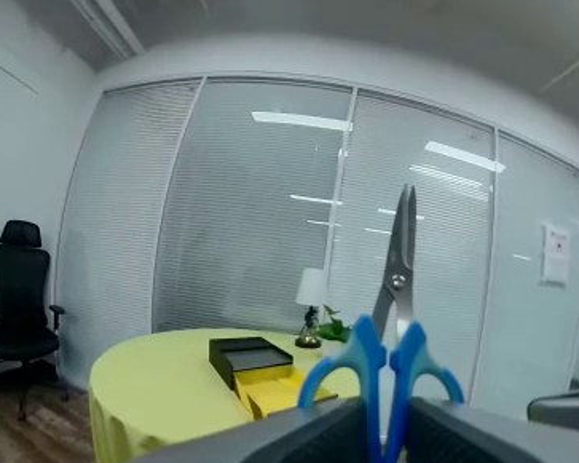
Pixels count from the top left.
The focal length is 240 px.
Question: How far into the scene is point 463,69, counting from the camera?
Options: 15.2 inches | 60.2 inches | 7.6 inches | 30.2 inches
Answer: 60.2 inches

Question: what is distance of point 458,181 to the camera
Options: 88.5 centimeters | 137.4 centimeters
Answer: 137.4 centimeters

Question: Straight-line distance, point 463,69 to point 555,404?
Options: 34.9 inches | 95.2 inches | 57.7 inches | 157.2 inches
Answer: 95.2 inches

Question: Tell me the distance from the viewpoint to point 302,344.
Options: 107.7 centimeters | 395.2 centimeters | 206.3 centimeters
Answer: 107.7 centimeters

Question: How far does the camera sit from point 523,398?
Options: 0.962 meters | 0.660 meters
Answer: 0.962 meters

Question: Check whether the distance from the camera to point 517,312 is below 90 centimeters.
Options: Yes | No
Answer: No

